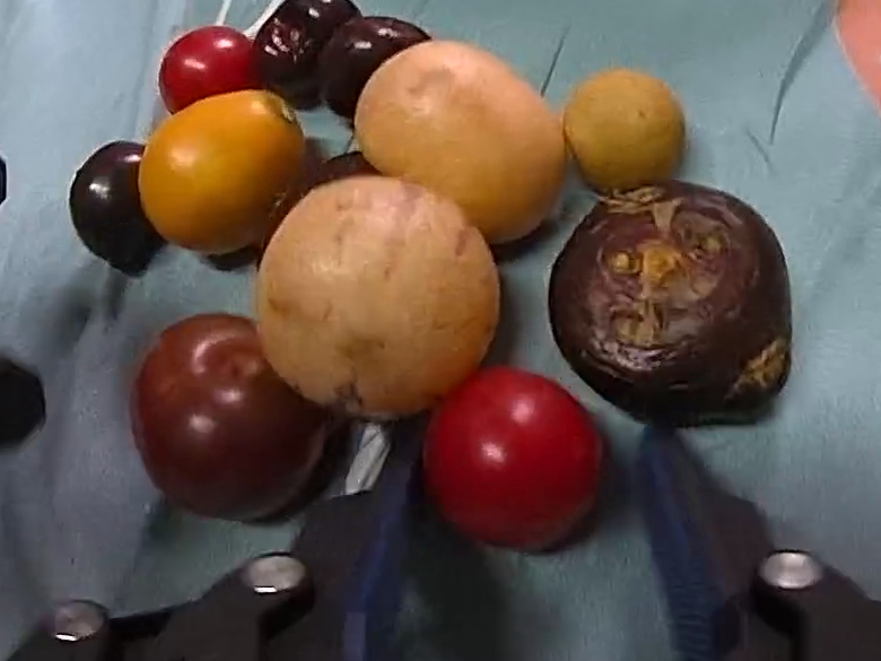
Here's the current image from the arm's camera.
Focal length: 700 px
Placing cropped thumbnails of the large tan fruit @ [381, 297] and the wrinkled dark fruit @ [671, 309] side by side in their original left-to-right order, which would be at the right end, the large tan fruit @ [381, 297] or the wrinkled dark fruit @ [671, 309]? the wrinkled dark fruit
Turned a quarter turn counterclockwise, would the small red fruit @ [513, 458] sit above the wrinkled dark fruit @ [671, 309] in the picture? no
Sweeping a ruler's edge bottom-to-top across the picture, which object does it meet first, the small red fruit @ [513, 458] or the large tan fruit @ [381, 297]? the small red fruit
